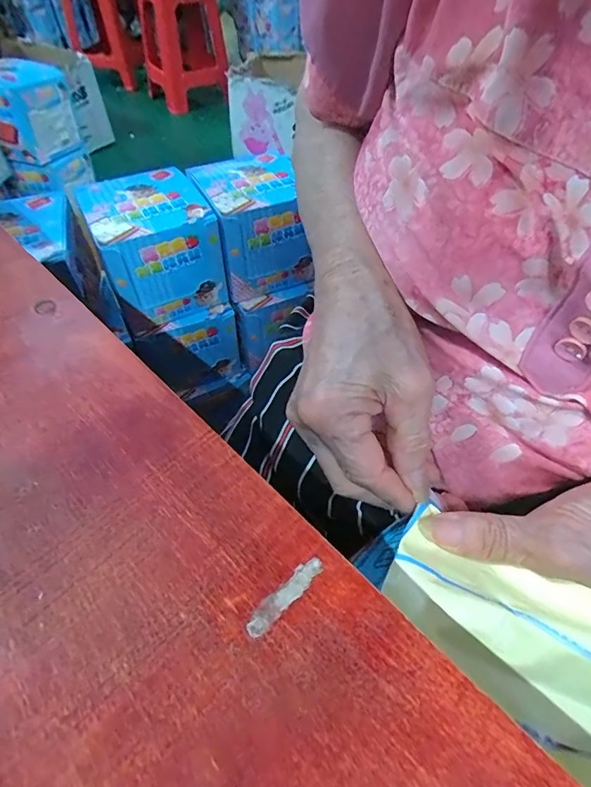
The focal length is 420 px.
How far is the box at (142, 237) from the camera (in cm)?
57.2
